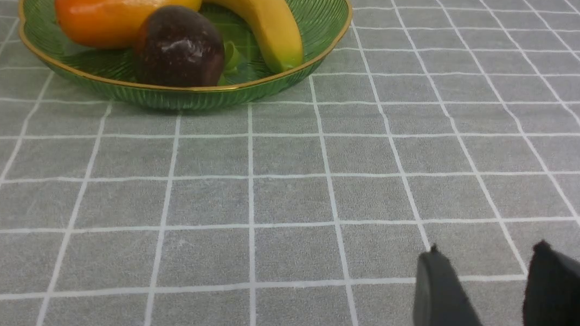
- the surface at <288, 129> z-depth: 33.6 centimeters
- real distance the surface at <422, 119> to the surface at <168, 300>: 21.5 centimeters
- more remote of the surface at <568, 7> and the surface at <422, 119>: the surface at <568, 7>
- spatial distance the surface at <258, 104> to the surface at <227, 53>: 6.3 centimeters
